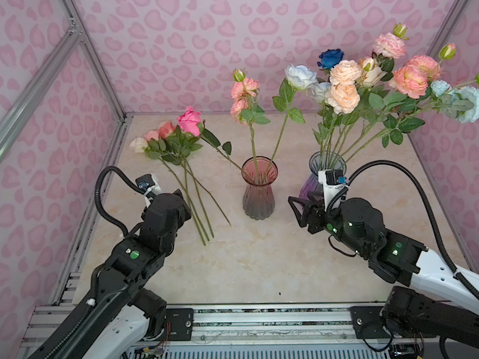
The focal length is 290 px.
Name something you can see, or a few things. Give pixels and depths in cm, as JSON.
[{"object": "peach rose stem", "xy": [343, 97], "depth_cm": 66.6}, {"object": "dark blue artificial rose", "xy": [328, 59], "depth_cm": 76.1}, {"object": "pink green carnation stem", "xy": [415, 79], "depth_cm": 60.5}, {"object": "pink carnation double stem", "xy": [386, 46], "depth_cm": 67.6}, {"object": "diagonal aluminium frame bar", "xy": [69, 41], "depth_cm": 88.6}]
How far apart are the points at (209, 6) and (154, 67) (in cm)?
32.3
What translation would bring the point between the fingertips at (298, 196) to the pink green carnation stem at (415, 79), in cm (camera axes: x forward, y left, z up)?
-14.3, -21.4, 26.8
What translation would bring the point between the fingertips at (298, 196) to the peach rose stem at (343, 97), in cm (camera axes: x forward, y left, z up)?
-8.2, -8.6, 23.9
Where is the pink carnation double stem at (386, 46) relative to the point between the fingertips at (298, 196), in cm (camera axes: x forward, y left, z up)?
-7.2, -18.9, 35.7
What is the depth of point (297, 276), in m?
0.828
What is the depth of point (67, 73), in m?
0.931
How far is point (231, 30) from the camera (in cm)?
100.0
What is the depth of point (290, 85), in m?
0.717
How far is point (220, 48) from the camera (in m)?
1.043
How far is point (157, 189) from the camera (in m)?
0.687
